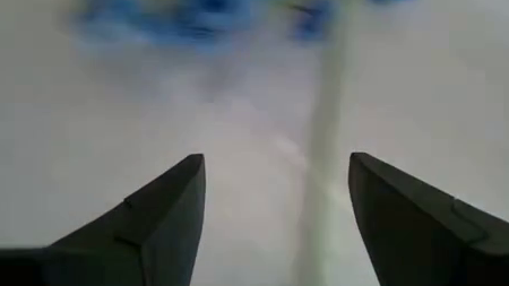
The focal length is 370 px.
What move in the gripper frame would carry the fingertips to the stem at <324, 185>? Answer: 2.6 cm right, 4.4 cm down, 5.9 cm forward.
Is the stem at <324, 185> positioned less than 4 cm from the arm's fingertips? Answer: No.
